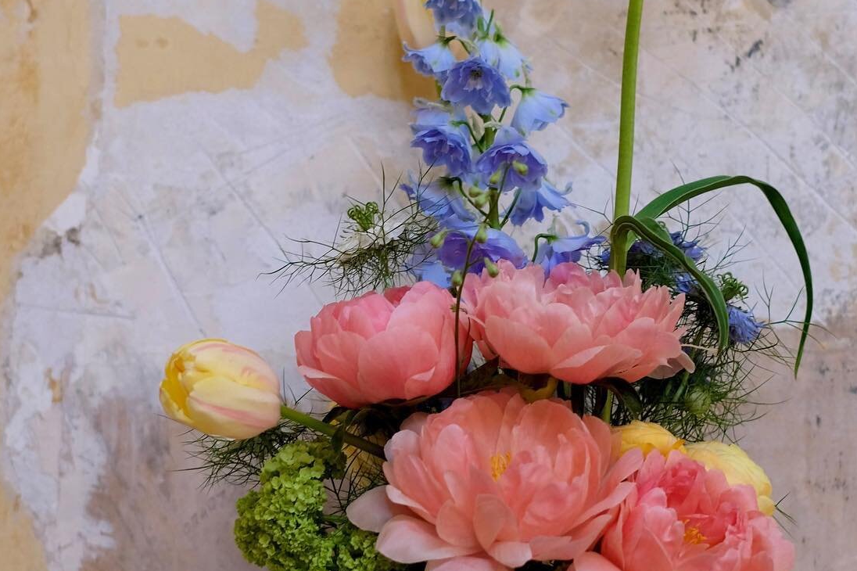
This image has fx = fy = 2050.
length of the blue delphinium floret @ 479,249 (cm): 5
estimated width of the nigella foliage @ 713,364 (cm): 10
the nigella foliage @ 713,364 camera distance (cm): 117
